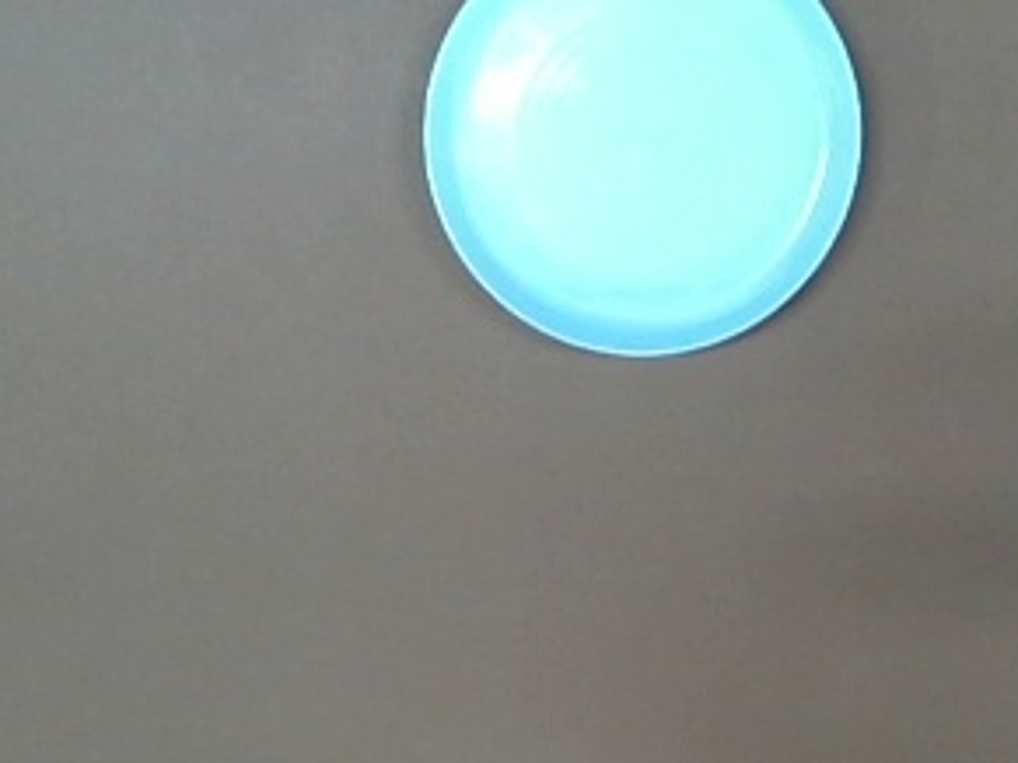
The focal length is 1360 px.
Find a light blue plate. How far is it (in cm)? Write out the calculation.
Location: (645, 92)
Edge pixels: (425, 134), (858, 134)
Span in the image = 858 - 425 = 433 px
True span ≈ 18.5 cm
Depth = focal length × true span / span in the image = 1360 × 18.5 / 433 = 58.1 cm
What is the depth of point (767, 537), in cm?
61.9
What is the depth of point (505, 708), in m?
0.638
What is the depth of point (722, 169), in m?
0.584
